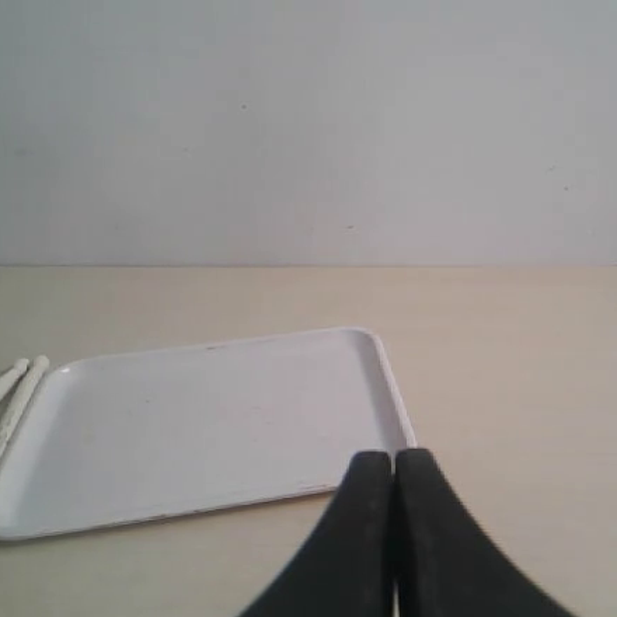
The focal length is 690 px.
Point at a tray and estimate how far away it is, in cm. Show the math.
Position in the image: (204, 422)
Opposite edges: (5, 457), (398, 396)
Size in pixels = sqrt((398 - 5)^2 + (457 - 396)^2) = 398 px
Physical size: about 26.6 cm
Distance from the camera = focal length * physical size / size in pixels = 690 * 26.6 / 398 = 46.1 cm
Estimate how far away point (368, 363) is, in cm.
53.5
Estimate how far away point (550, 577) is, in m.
0.354
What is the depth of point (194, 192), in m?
0.699
